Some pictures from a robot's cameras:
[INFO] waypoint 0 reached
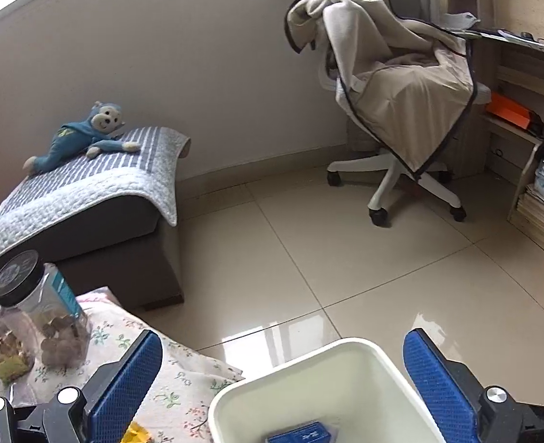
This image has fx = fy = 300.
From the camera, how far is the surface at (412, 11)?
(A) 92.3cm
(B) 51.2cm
(A) 92.3cm
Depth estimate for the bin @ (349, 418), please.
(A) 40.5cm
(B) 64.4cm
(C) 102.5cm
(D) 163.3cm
(A) 40.5cm
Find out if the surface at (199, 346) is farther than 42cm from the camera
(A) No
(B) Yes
(B) Yes
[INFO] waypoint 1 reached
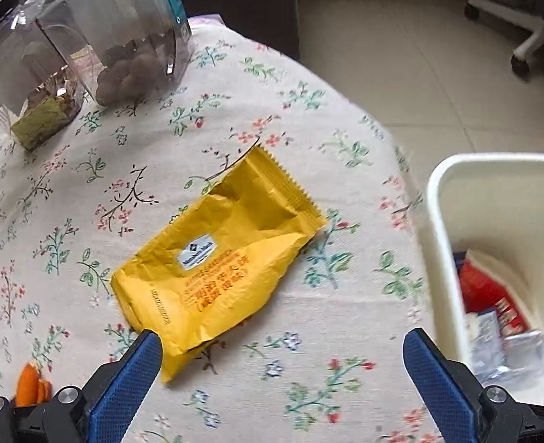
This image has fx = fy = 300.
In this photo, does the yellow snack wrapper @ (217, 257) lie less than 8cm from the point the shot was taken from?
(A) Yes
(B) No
(B) No
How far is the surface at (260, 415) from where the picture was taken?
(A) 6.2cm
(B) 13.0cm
(B) 13.0cm
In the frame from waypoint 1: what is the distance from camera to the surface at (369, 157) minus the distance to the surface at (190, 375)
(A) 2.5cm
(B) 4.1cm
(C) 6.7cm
(B) 4.1cm
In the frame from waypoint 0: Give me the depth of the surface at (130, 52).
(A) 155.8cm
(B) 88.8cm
(B) 88.8cm
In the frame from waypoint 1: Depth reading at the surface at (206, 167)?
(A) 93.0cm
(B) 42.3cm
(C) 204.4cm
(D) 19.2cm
(D) 19.2cm
